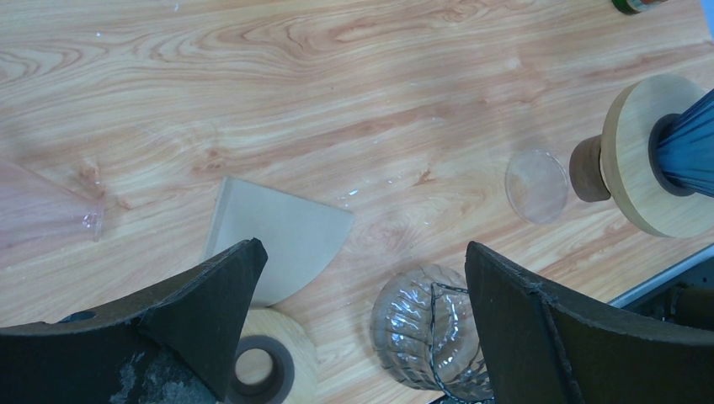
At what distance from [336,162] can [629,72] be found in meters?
0.406

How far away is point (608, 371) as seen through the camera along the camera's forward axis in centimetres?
6.4

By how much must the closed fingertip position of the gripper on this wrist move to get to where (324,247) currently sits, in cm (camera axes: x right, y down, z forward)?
(-3.3, 2.0, 17.5)

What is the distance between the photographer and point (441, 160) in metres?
0.369

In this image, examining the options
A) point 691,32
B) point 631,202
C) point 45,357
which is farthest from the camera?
point 691,32

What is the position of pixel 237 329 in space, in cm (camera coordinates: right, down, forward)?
(-4.3, 4.3, 12.5)

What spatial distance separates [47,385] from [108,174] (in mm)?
279

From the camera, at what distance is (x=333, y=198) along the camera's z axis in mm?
332

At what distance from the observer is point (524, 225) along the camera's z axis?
39.1 cm

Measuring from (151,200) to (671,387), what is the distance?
0.320m

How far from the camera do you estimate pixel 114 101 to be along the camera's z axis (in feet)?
0.942

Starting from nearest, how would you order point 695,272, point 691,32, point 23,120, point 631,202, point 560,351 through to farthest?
point 560,351 < point 631,202 < point 23,120 < point 695,272 < point 691,32

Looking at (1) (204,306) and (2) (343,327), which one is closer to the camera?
(1) (204,306)

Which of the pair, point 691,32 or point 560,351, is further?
point 691,32

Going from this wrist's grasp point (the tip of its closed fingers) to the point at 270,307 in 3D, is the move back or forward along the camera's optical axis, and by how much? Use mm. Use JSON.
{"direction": "forward", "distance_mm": 158}

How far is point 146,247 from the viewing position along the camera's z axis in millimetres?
285

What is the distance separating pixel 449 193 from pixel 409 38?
163mm

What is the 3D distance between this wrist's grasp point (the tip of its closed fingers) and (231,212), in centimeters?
19.1

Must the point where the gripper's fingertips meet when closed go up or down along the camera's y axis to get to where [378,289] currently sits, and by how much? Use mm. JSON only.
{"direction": "down", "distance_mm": 61}

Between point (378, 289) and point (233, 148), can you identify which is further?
point (378, 289)

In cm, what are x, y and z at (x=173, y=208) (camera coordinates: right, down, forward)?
(-15.4, 0.2, 29.3)

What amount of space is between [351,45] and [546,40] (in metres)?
0.242

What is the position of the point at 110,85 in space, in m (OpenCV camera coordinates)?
(-0.202, -0.096, 0.287)

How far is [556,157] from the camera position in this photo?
412 millimetres

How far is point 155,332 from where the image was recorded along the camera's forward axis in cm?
7.5

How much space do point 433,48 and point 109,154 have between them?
12.33 inches

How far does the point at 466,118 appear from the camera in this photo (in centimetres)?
38.2
